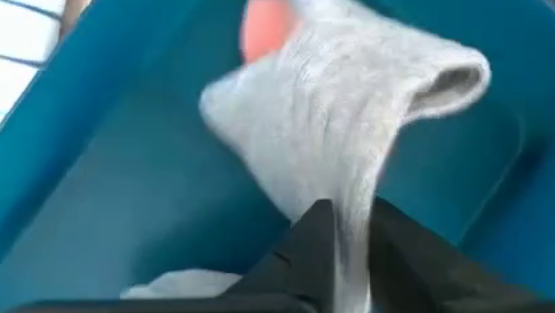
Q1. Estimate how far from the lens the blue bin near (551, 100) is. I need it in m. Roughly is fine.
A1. 0.18 m

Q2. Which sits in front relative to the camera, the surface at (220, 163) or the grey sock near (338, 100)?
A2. the grey sock near (338, 100)

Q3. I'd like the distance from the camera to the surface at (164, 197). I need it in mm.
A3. 198 mm

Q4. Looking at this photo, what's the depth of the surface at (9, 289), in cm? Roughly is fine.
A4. 20 cm

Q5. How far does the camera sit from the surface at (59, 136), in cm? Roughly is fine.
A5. 17 cm

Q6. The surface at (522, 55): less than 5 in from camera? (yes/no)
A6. no

